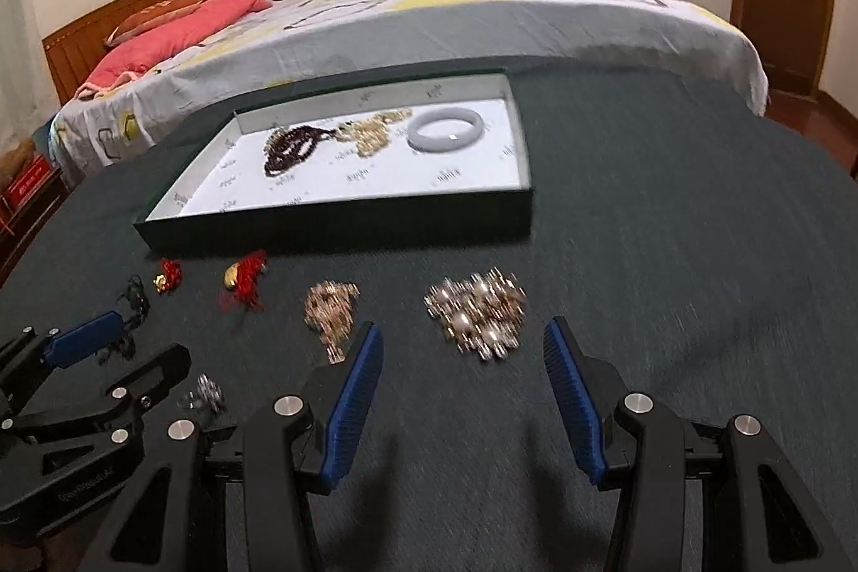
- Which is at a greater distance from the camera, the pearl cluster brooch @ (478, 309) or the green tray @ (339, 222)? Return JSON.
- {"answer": "green tray"}
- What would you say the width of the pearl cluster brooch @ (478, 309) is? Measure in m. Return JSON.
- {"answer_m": 0.045}
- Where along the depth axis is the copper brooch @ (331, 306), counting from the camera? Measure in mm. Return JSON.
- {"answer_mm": 202}
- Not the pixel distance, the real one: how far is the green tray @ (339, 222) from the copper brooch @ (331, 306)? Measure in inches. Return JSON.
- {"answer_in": 2.2}
